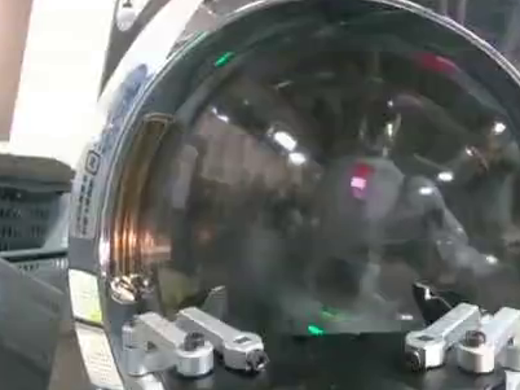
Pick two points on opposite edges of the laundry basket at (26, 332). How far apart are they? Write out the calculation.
Physical size ≈ 29.8 cm
Edges: (29, 250), (29, 360)
Size in pixels = 360 − 250 = 110 px
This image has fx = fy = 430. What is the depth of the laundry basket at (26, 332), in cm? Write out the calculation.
Depth = focal length × physical size ÷ size in pixels = 430 × 29.8 ÷ 110 = 116.5 cm
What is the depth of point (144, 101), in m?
0.420
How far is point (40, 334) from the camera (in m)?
1.055
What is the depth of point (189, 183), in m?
0.466
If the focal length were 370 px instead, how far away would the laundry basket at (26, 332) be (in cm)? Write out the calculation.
Depth = focal length × physical size ÷ size in pixels = 370 × 29.8 ÷ 110 = 100.2 cm
